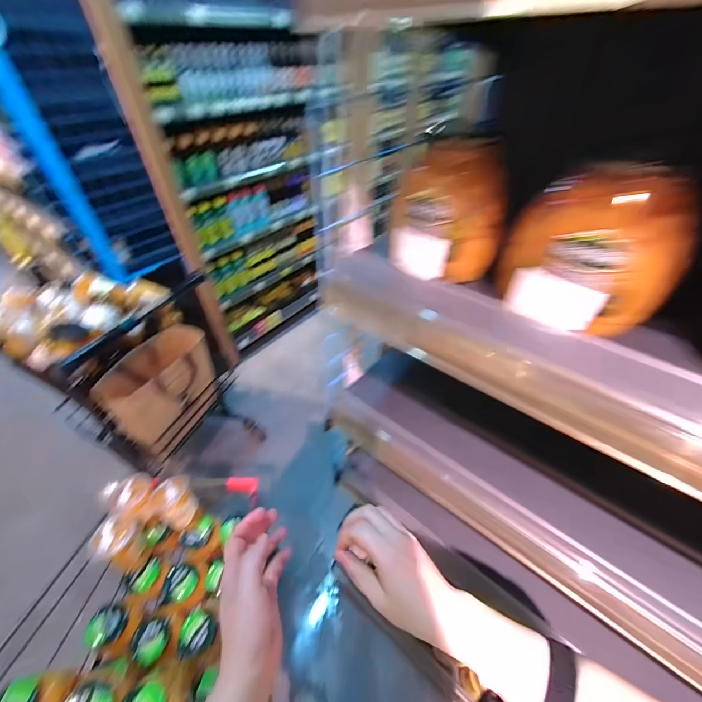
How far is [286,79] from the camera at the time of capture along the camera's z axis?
1838 millimetres

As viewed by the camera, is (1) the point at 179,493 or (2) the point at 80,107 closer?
(1) the point at 179,493

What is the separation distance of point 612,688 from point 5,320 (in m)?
1.506

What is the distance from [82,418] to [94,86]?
1.382 metres

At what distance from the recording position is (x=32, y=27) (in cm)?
99.8

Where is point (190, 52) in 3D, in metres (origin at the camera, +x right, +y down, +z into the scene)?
(-0.727, -1.342, 1.448)

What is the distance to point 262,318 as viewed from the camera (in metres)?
2.454

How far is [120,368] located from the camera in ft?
3.138

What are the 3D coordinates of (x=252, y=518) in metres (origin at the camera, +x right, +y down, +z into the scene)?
(-0.113, 0.192, 0.354)

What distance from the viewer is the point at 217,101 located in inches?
63.57

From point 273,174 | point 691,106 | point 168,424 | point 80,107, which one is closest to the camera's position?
point 691,106

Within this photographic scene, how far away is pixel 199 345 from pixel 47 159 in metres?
0.880

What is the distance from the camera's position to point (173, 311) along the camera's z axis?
123.3 cm

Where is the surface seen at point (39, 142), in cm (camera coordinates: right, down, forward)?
(-108.2, -72.1, 109.9)

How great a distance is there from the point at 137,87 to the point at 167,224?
521 millimetres

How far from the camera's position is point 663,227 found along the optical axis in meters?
0.225

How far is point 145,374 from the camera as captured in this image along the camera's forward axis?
1054 millimetres

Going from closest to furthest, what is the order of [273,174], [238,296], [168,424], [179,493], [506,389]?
1. [506,389]
2. [179,493]
3. [168,424]
4. [273,174]
5. [238,296]

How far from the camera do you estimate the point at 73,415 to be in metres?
1.464

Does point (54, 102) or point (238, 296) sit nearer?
point (54, 102)

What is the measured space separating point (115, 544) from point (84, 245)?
4.094 feet

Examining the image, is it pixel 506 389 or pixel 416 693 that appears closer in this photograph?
pixel 506 389

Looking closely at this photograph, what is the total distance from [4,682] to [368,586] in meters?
0.814
